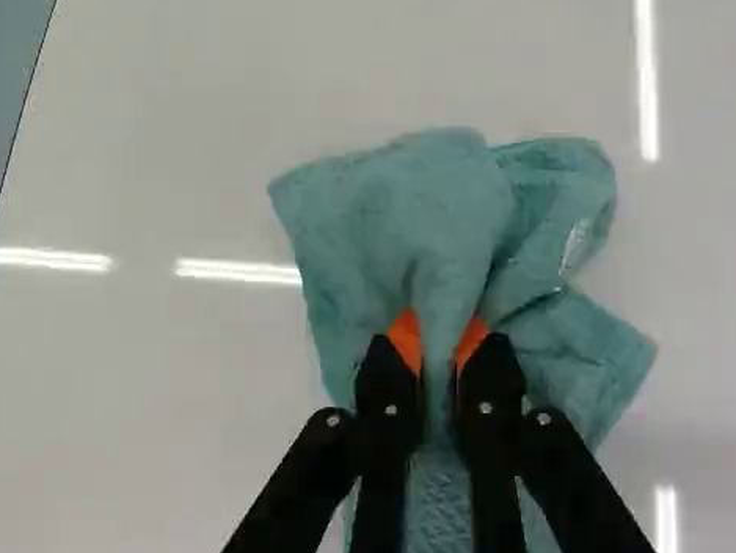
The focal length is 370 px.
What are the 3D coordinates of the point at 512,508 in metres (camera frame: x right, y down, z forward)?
(0.037, 0.060, 0.094)

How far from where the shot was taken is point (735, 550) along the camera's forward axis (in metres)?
0.16

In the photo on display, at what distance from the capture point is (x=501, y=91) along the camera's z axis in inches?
8.68

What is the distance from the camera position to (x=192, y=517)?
217 millimetres

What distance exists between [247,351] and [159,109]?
0.552 ft

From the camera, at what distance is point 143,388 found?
0.23m

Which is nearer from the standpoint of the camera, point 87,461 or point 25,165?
point 87,461

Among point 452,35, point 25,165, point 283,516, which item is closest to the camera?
point 283,516

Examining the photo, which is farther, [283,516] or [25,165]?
[25,165]

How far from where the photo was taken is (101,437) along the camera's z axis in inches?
9.21

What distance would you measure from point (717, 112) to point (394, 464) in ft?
0.90

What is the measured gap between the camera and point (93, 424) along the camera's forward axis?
23.6 centimetres

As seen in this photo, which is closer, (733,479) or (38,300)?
(733,479)

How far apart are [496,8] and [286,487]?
0.938ft

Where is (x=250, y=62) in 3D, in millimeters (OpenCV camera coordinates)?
(-76, -142, 256)

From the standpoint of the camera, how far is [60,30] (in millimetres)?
288

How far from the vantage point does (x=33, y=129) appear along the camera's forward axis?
0.28m

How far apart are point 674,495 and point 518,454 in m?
0.14

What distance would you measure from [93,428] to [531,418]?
23.7cm

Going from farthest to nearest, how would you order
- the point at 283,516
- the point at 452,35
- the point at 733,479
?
the point at 452,35
the point at 733,479
the point at 283,516

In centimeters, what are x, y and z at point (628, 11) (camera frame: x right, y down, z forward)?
(17.1, -17.7, 21.2)

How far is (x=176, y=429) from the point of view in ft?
0.74

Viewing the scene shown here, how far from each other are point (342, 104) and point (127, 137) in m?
0.14
